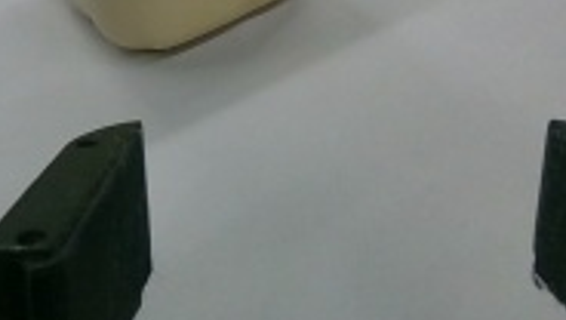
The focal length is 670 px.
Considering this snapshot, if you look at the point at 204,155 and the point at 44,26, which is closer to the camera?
the point at 204,155

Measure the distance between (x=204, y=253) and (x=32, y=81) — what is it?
3.78 inches

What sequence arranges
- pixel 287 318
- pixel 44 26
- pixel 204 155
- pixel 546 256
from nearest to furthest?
pixel 546 256, pixel 287 318, pixel 204 155, pixel 44 26

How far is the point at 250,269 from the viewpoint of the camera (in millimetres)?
173

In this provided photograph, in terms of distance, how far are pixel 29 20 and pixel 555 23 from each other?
0.634 feet

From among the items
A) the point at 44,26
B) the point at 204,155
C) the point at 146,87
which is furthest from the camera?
the point at 44,26

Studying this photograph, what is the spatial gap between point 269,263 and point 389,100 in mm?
69

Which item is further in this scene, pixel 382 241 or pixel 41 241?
pixel 382 241

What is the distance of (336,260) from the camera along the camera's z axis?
0.570 feet

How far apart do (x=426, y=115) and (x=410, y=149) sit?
0.051 feet

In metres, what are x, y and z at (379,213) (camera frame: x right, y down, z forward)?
(0.026, 0.014, 0.183)

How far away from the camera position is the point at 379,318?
162mm

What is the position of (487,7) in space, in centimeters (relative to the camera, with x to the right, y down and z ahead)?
(7.5, -5.6, 24.0)

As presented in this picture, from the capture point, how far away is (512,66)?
0.717 ft

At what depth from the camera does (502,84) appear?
8.39 inches

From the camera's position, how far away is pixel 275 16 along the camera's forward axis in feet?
0.797

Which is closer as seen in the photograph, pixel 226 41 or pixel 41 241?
pixel 41 241

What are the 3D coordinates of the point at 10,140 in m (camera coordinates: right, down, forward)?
(-0.085, -0.006, 0.209)

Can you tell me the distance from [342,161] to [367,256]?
0.033m

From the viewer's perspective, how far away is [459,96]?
0.691 ft

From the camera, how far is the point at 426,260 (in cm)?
17.2

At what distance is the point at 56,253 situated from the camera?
7.1 centimetres

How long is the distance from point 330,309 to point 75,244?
10.2 centimetres
